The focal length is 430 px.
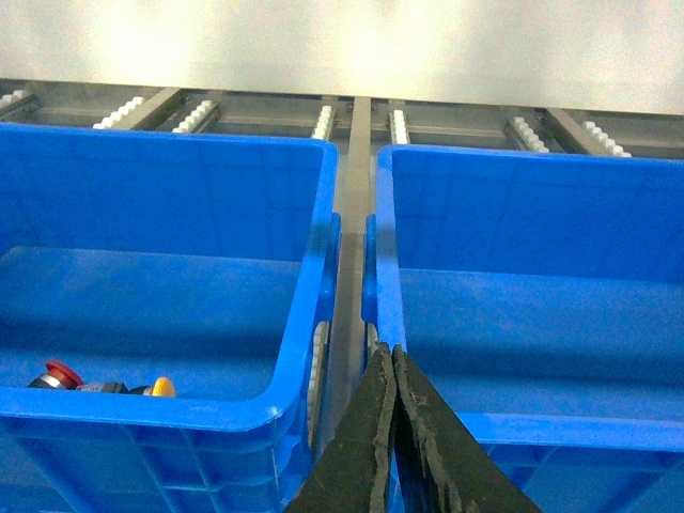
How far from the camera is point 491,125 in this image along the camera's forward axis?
100.9 centimetres

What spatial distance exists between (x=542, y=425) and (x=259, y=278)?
14.51 inches

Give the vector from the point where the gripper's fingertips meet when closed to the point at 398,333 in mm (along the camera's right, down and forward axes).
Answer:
(17, 14, 140)

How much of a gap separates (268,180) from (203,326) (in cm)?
16.8

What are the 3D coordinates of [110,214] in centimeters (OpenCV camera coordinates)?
(-27.5, -6.2, 49.7)

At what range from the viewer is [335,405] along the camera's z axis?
38.1 centimetres

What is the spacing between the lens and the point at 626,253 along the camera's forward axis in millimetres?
509

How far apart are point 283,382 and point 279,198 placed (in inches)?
11.51

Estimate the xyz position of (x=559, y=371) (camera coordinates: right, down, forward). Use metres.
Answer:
(0.210, 0.104, 0.436)

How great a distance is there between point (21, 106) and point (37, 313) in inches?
31.35

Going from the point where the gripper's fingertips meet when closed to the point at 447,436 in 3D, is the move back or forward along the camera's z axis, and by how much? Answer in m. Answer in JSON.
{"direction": "back", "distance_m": 0.029}

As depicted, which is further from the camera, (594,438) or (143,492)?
(143,492)

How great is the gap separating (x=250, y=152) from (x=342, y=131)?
0.55 metres

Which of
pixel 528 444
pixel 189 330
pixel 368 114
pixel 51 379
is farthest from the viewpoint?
pixel 368 114

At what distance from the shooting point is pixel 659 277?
52.9cm

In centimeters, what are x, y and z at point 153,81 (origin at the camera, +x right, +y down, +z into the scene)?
(-46.3, -43.9, 101.5)

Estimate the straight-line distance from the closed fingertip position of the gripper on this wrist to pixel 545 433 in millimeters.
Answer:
130

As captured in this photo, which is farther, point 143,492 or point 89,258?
point 89,258

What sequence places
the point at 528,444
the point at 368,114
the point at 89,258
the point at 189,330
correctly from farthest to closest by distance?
the point at 368,114, the point at 89,258, the point at 189,330, the point at 528,444

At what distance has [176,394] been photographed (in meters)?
0.39

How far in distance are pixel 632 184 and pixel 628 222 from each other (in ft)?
0.16

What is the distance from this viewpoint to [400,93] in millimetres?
1003

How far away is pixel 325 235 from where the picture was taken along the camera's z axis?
0.32 m

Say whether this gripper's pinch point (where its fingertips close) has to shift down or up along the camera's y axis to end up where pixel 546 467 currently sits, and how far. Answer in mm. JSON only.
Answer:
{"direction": "down", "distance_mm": 73}

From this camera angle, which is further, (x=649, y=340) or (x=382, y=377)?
(x=649, y=340)

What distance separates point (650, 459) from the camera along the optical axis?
0.20m

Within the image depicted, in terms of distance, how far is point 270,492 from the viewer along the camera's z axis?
25.6 cm
